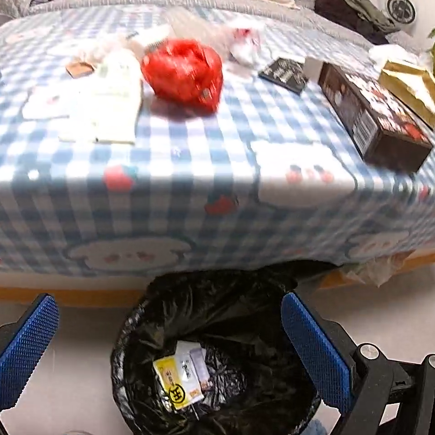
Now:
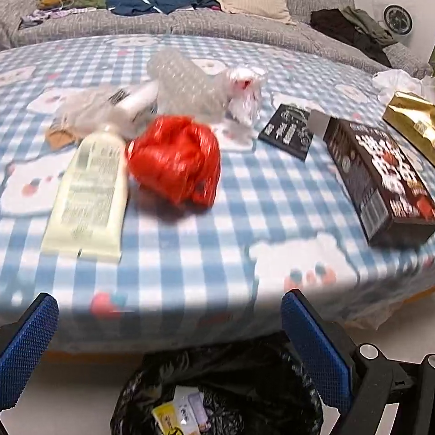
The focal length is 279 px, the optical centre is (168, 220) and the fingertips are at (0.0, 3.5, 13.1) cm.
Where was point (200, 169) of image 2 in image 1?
[205, 74]
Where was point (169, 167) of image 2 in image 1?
[178, 70]
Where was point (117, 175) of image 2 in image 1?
[133, 84]
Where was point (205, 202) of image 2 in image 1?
[210, 104]
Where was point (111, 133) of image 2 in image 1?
[127, 54]
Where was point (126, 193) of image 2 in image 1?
[140, 99]
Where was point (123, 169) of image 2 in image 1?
[138, 81]
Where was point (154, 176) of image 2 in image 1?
[166, 76]
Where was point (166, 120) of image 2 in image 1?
[176, 41]
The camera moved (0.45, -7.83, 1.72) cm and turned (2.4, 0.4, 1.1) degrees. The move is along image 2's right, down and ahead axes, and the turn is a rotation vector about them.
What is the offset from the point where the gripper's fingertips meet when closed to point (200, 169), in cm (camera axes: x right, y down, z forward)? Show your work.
Match in image 1: (205, 74)
Lens distortion: too large to triangulate
Estimated depth ≈ 20.2 cm
Right of the camera = (x - centre x) * depth / focal length = (200 - 168) * 20.2 / 279 = 2.3 cm
Down from the camera = (y - centre y) * depth / focal length = (169 - 220) * 20.2 / 279 = -3.7 cm
Offset = (right, down, depth) - fingertips = (2.3, -3.7, 20.2) - (0.0, 3.5, 13.1) = (2.3, -7.2, 7.1) cm
Between the fingers? no
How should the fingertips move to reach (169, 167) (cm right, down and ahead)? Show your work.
Match in image 1: (178, 70)
Lens distortion: too large to triangulate
Estimated depth ≈ 18.9 cm
Right of the camera = (x - centre x) * depth / focal length = (169 - 168) * 18.9 / 279 = 0.1 cm
Down from the camera = (y - centre y) * depth / focal length = (167 - 220) * 18.9 / 279 = -3.6 cm
Offset = (right, down, depth) - fingertips = (0.1, -3.6, 18.9) - (0.0, 3.5, 13.1) = (0.1, -7.1, 5.8) cm
Between the fingers? no
